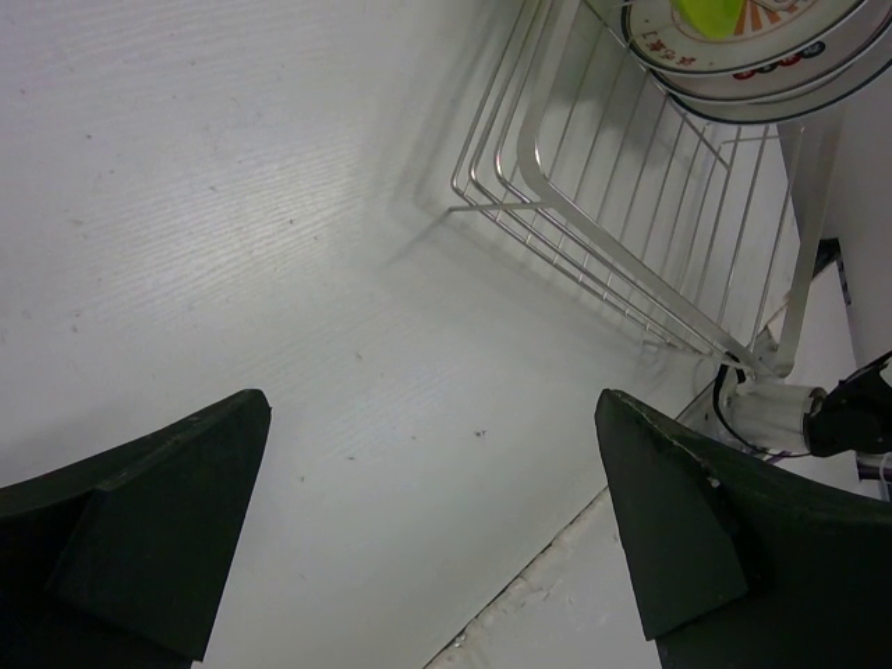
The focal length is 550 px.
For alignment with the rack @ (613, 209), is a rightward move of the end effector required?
Yes
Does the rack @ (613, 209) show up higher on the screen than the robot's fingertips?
Yes.
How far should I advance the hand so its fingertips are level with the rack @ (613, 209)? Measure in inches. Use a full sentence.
The rack @ (613, 209) lies ahead of the gripper tips, along the gripper axis, by 11.7 inches.
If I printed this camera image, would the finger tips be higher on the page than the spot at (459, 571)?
Yes.
